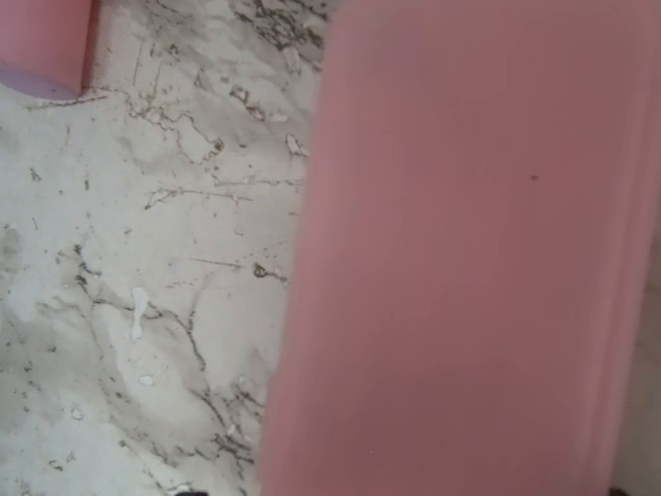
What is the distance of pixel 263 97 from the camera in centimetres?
13.3

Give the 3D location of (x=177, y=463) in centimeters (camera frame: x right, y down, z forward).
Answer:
(-4.6, 6.3, 14.0)

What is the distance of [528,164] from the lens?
0.092m

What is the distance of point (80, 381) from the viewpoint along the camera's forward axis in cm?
15.9

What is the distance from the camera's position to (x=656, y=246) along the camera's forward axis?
0.087 m

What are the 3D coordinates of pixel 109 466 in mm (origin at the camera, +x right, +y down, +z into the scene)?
(-71, 68, 151)

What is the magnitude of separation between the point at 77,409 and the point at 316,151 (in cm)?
11.9

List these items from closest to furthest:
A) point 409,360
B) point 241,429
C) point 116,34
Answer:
point 409,360
point 241,429
point 116,34

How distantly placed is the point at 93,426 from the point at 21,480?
0.135 ft

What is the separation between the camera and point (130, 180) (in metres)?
0.153

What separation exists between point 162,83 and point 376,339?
4.09 inches

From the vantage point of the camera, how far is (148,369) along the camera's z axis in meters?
0.146

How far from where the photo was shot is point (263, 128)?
0.132 m

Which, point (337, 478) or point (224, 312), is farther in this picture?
point (224, 312)

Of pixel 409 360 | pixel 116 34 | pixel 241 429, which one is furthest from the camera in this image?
pixel 116 34

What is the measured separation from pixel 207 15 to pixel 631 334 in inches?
5.60

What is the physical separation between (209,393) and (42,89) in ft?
0.361

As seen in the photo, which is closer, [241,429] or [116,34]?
[241,429]

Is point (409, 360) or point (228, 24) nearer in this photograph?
point (409, 360)

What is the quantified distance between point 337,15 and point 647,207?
8.6 centimetres

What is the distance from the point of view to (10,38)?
5.85 inches

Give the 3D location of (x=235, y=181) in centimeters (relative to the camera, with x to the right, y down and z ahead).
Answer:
(-2.7, -1.8, 13.5)

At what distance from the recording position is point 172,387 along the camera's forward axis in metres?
0.142
